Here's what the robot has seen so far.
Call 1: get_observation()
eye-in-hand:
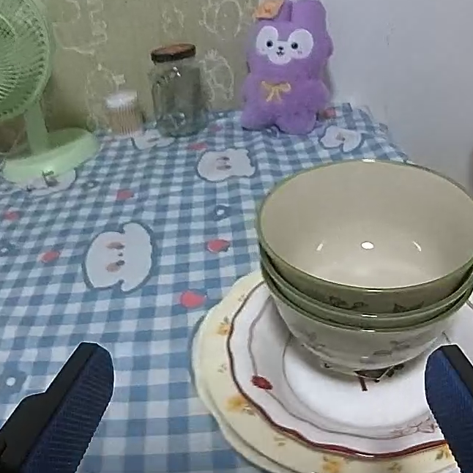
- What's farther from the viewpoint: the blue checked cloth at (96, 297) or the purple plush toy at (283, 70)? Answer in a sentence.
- In this photo, of the blue checked cloth at (96, 297) and the purple plush toy at (283, 70), the more distant one is the purple plush toy.
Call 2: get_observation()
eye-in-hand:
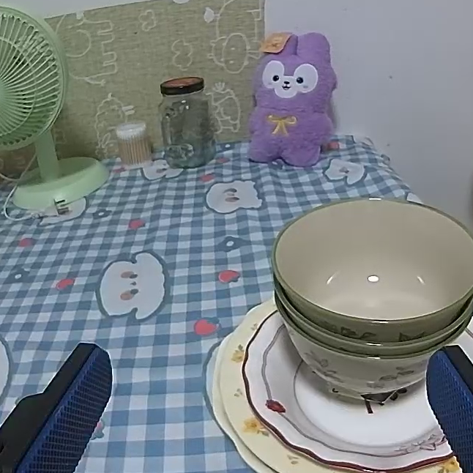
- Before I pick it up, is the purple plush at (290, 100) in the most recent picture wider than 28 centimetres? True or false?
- false
